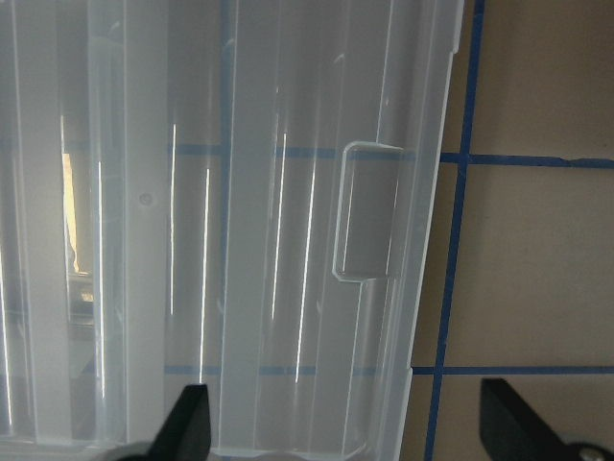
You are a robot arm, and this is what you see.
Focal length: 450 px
Seen from the camera, the point at column 255, row 228 lies at a depth of 0.460m.
Straight-line distance, the point at column 447, row 389 to the point at column 573, row 371: 0.151m.
Looking at the point at column 485, row 368 and the point at column 121, row 212, the camera sits closer to the point at column 121, row 212.
The distance separating the point at column 255, row 228 and the point at column 485, row 368 is roughly 0.309m.
